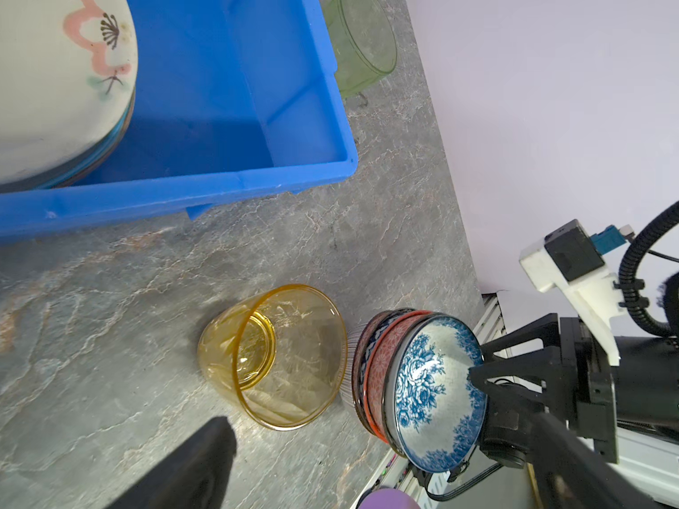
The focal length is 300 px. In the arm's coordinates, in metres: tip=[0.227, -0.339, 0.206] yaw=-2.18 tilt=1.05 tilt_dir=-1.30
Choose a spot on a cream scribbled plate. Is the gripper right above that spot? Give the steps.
Cream scribbled plate: pixel (38, 60)
Spot straight below the gripper: (173, 390)
Offset right in the picture ≈ -0.100 m
Offset up in the picture ≈ 0.166 m
Picture right, in the arm's axes = (cos(yaw), sin(yaw)) = (cos(-2.18), sin(-2.18)) = (-0.572, -0.820)
Picture up, in the arm's axes = (-sin(yaw), cos(yaw)) = (0.820, -0.572)
Move = offset right * picture right + offset up * picture up = -0.100 * (-0.572, -0.820) + 0.166 * (0.820, -0.572) = (0.193, -0.013) m
New position = tip + move = (0.227, -0.339) + (0.193, -0.013) = (0.420, -0.352) m
Distance to move = sqrt(0.193^2 + (-0.013)^2) = 0.193 m
Lined up (within 0.02 m)? 0.193 >= 0.02, so no
